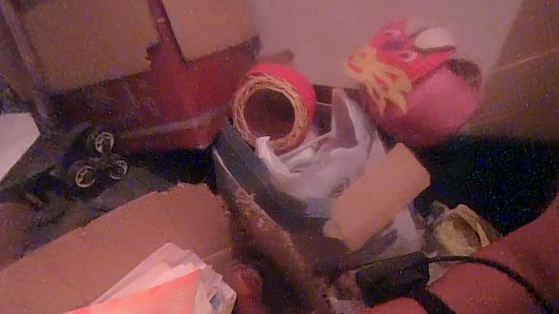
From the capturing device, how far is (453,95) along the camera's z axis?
50.8 cm

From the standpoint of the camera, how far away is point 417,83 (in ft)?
1.572

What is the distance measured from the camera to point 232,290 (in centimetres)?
46.3

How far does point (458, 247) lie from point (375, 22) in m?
0.472

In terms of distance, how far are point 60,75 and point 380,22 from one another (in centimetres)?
55.0

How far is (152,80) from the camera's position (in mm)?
551

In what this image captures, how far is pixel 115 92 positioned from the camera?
58.4 cm

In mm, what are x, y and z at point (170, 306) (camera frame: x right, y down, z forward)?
(-161, 223, 515)

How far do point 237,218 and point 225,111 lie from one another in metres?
0.183

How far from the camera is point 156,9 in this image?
0.498 meters

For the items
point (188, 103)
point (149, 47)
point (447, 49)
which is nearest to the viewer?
point (447, 49)

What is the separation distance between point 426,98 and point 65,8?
56.7 centimetres

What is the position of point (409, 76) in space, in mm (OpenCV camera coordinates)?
(180, -112, 481)

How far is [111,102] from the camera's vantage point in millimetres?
596

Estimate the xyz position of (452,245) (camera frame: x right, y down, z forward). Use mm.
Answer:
(350, 179, 701)

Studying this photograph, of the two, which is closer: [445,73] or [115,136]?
[445,73]

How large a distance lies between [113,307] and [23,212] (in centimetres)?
21.6

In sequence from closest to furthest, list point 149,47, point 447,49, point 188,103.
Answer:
point 447,49, point 149,47, point 188,103

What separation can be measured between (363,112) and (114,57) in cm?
40.5

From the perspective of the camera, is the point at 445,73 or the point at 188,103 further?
the point at 188,103

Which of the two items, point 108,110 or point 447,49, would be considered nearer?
point 447,49

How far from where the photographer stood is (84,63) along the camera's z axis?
579 mm

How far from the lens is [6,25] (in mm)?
563
